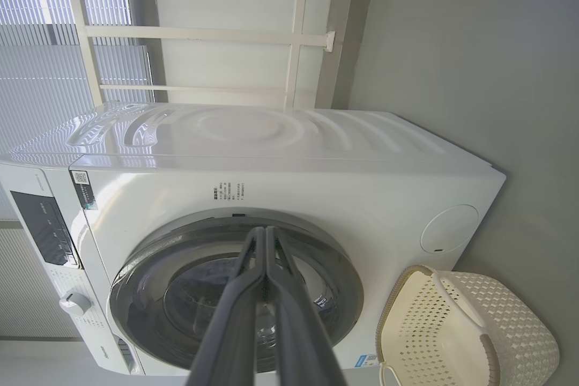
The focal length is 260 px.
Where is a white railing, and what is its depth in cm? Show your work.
Pixel: (294, 39)
Edges: (81, 53), (299, 53)
Apparent size = 299 − 81 = 218 px
Actual size ≈ 80.7 cm
Depth = focal length × actual size ÷ apparent size = 260 × 80.7 ÷ 218 = 96.2 cm
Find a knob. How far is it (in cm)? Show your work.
Pixel: (75, 303)
Edges: (62, 297), (86, 310)
Apparent size = √((86 − 62)² + (310 − 297)²) = 27 px
Actual size ≈ 5.0 cm
Depth = focal length × actual size ÷ apparent size = 260 × 5.0 ÷ 27 = 48.1 cm
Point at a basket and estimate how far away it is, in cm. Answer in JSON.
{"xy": [463, 336], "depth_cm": 52.7}
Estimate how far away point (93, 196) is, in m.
0.37
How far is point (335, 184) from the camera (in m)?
0.39
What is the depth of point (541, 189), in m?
0.38
